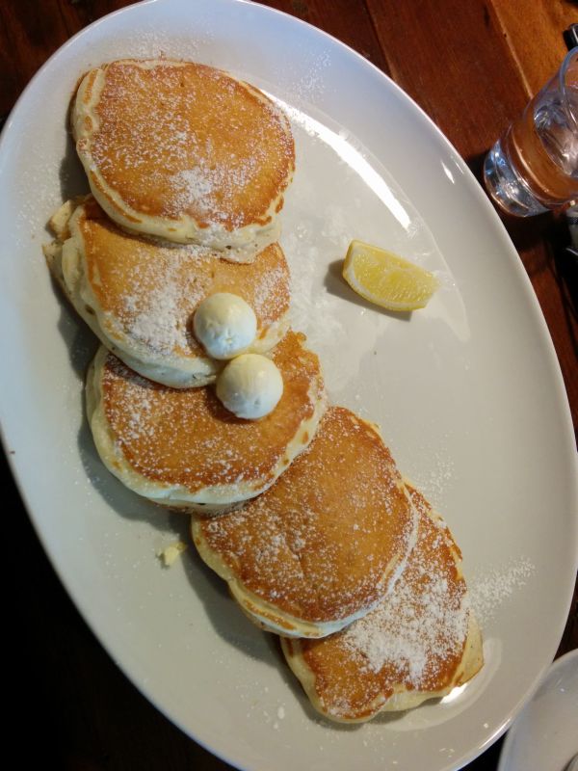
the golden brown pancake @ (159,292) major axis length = 117 mm
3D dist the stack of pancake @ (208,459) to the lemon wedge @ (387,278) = 160 mm
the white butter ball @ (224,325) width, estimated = 31 mm
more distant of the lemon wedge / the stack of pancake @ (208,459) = the lemon wedge
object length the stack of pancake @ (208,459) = 342 mm
